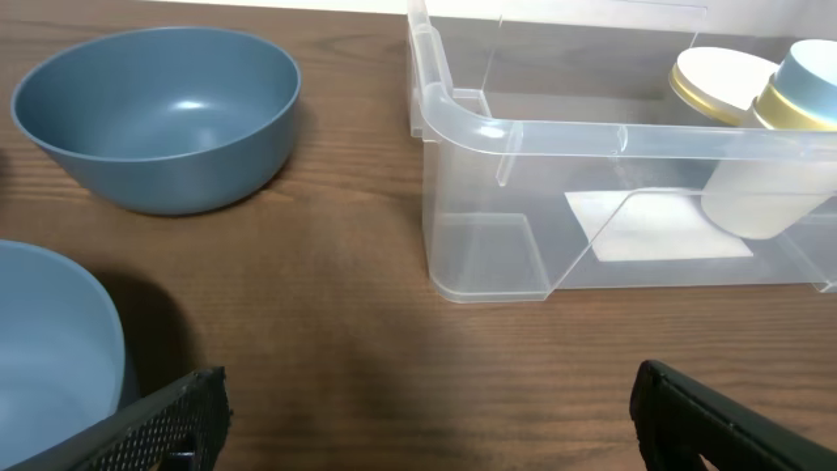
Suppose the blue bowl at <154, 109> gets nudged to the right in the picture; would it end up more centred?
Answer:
Yes
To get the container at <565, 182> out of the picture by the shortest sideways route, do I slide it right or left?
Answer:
Right
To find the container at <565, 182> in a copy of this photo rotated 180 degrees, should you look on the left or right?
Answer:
Left
